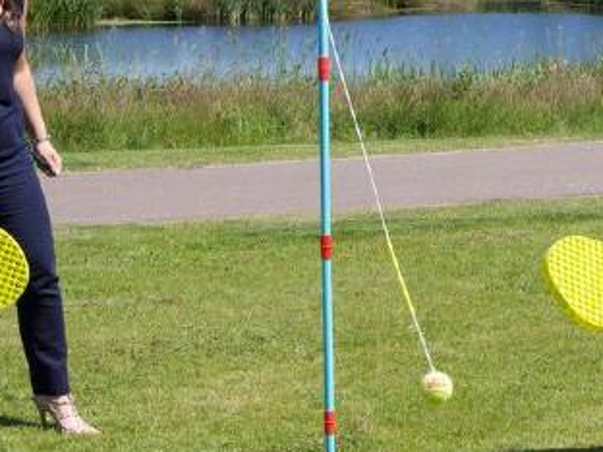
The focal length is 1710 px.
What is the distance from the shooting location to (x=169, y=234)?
40.0 feet

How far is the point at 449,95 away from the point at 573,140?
2385 millimetres

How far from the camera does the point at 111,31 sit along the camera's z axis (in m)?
43.8

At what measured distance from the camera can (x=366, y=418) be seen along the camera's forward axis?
7.01 metres

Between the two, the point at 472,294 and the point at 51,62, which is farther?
the point at 51,62

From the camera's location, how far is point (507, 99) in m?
20.4

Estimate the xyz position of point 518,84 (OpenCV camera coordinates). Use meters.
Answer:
(2.69, -1.76, 21.02)

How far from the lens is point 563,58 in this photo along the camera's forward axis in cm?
2394

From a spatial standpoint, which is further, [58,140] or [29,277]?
[58,140]

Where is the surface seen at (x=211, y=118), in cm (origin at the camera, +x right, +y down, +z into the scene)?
(-105, -126, 2009)

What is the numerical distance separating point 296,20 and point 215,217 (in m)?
38.0

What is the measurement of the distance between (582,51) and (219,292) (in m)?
26.0

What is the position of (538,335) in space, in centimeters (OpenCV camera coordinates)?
(118, 54, 845)

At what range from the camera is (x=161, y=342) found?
8.51 metres

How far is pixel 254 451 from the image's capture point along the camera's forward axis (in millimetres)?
6593

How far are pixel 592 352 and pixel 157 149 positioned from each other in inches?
443

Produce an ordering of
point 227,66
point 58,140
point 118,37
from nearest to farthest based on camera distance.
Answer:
point 58,140, point 227,66, point 118,37

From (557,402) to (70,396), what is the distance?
6.68 ft

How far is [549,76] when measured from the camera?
2162 cm

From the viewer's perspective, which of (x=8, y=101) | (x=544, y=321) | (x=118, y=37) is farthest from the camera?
(x=118, y=37)

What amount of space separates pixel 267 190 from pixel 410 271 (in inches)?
191

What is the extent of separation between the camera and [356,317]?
29.5 ft

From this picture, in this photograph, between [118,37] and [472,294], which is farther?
[118,37]
